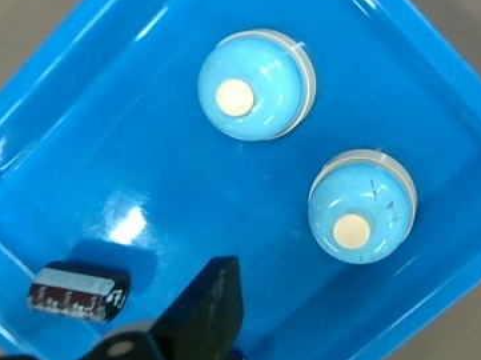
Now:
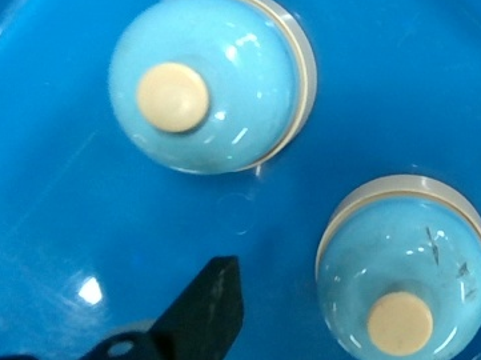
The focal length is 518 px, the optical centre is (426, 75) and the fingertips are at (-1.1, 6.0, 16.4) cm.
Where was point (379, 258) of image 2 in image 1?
[343, 194]
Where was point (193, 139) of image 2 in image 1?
[243, 120]
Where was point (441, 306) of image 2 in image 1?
[376, 224]
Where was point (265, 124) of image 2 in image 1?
[283, 114]
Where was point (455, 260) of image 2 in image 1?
[386, 199]
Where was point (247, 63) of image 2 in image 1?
[274, 78]
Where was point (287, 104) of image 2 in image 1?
[297, 102]
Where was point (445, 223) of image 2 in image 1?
[382, 178]
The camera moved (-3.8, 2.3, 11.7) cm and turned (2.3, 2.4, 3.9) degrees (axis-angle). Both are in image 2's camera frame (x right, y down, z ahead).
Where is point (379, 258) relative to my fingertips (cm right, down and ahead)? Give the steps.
In image 1: (343, 194)
Lens distortion: small
Without the rotation = (343, 194) rotated by (-2.3, -2.4, -3.9) degrees = (329, 223)
Disparity in x = 329 - 379 = -50 px
Pixels from centre = 329 - 426 = -97 px
Depth = (focal length * move right - pixels from centre * move ahead) / disparity = (518 * (-3.8) - (-97) * 11.7) / (-50) = (-1968.4 - (-1134.9)) / (-50) = -833.5 / (-50) = 16.7 cm
Right of the camera = (x - centre x) * depth / focal length = (379 - 426) * 16.7 / 518 = -1.5 cm
Down from the camera = (y - centre y) * depth / focal length = (258 - 75) * 16.7 / 518 = 5.9 cm
From the fingertips = (right, down, depth) - fingertips = (-1.5, 5.9, 16.7) - (-1.1, 6.0, 16.4) = (-0.4, -0.1, 0.3) cm
Is that point where the fingertips would close? yes
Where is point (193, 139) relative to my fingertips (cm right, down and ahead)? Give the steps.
In image 1: (243, 120)
Lens distortion: small
Without the rotation = (243, 120) rotated by (-2.3, -2.4, -3.9) degrees = (222, 155)
Disparity in x = 222 - 193 = 29 px
Pixels from centre = 222 - 426 = -204 px
Depth = (focal length * move right - pixels from centre * move ahead) / disparity = (518 * (-3.8) - (-204) * 11.7) / 29 = (-1968.4 - (-2386.8)) / 29 = 418.4 / 29 = 14.4 cm
Right of the camera = (x - centre x) * depth / focal length = (193 - 426) * 14.4 / 518 = -6.5 cm
Down from the camera = (y - centre y) * depth / focal length = (139 - 75) * 14.4 / 518 = 1.8 cm
From the fingertips = (right, down, depth) - fingertips = (-6.5, 1.8, 14.4) - (-1.1, 6.0, 16.4) = (-5.4, -4.2, -2.0) cm
Is that point where the fingertips would close? no
